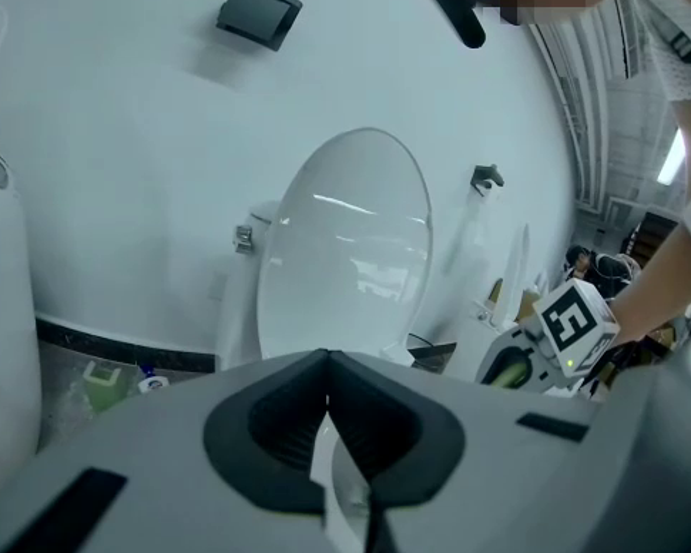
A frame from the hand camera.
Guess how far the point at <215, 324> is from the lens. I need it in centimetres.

57.8 centimeters

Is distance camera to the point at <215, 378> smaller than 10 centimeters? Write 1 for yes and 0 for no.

1

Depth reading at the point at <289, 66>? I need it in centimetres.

38.0 centimeters

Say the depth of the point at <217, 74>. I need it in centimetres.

31.4 centimeters

